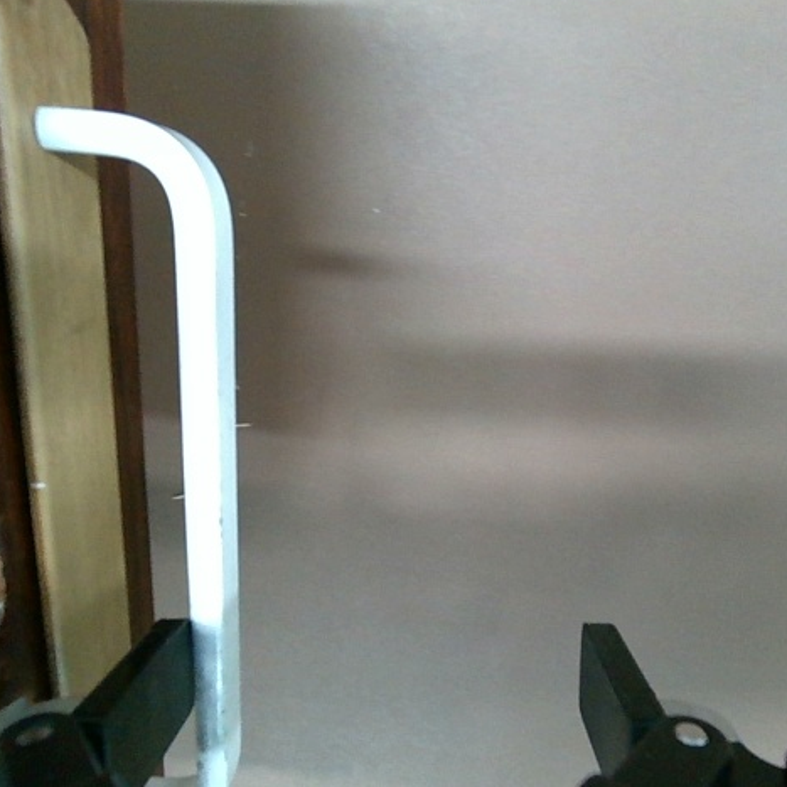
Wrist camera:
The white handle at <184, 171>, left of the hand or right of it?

Going by the photo, left.

